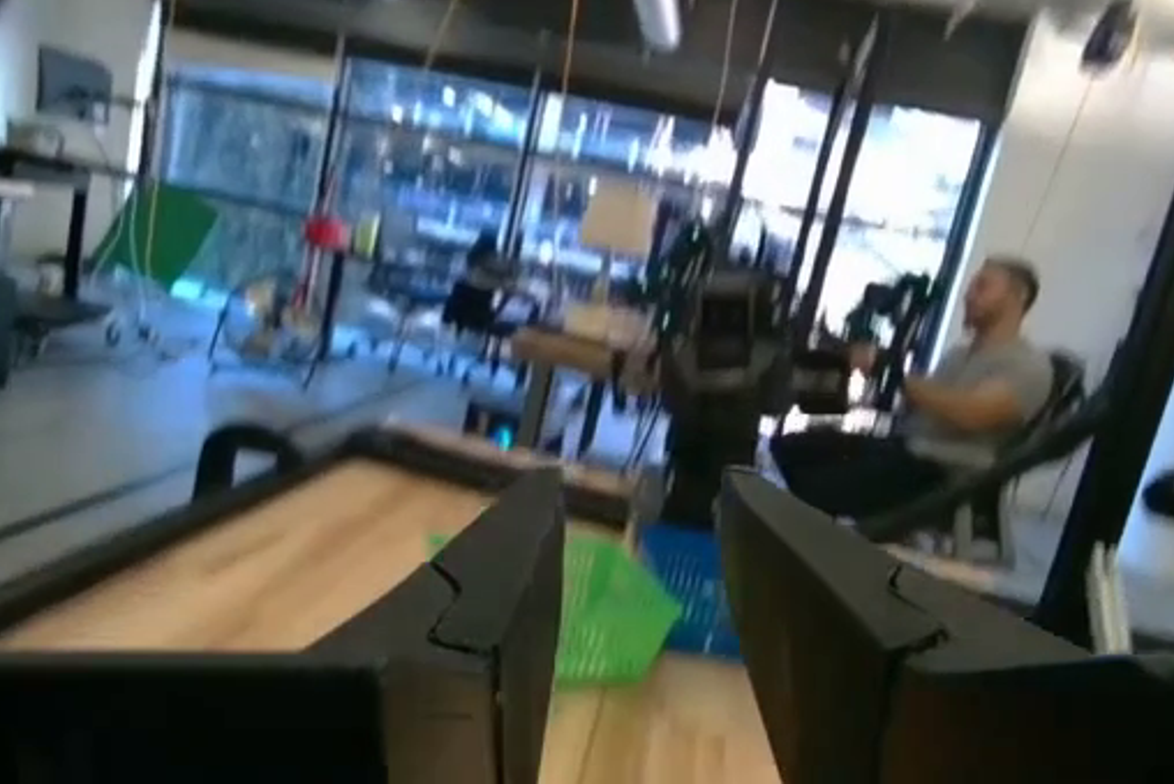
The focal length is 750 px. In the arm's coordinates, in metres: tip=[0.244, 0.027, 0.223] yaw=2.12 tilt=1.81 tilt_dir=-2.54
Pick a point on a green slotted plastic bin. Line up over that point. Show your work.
Green slotted plastic bin: at (622, 611)
Spot straight below the gripper: below the image
Error right in the image ≈ 0.050 m
Error up in the image ≈ 0.379 m
Image right, in the arm's axes = (cos(yaw), sin(yaw)) = (cos(2.12), sin(2.12)) = (-0.522, 0.853)
Image up, in the arm's axes = (-sin(yaw), cos(yaw)) = (-0.853, -0.522)
Move = error right × image right + error up × image up = 0.050 × (-0.522, 0.853) + 0.379 × (-0.853, -0.522) = (-0.349, -0.155) m
New position = tip + move = (0.244, 0.027) + (-0.349, -0.155) = (-0.105, -0.128) m
Distance to move = √((-0.349)² + (-0.155)²) = 0.382 m
Lined up already (within 0.02 m)? 0.382 ≥ 0.02, so no
